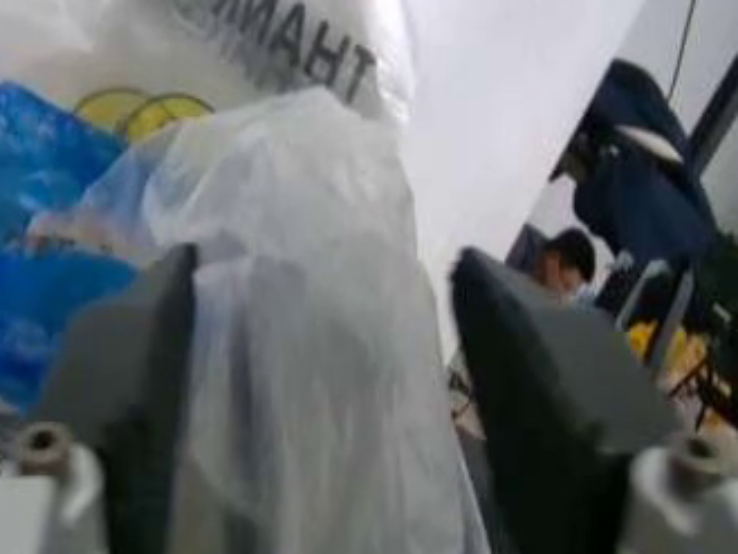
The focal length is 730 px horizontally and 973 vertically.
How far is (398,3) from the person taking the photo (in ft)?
1.748

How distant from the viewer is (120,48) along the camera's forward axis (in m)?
0.381

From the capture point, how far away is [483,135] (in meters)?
0.729

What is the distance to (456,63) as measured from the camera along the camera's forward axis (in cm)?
65.7

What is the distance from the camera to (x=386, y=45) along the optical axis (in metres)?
0.524

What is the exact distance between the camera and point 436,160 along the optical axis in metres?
0.694

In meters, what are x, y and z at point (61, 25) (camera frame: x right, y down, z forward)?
(-0.154, -0.095, 0.353)

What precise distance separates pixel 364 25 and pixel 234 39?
0.099 metres

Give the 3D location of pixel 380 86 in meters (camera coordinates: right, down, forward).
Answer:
(0.007, -0.100, 0.525)

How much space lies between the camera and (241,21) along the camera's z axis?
44.9 cm

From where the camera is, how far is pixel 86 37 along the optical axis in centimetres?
36.4

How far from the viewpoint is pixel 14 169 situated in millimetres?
216

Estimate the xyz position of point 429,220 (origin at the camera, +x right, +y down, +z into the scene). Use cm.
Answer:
(5.7, -4.0, 72.3)
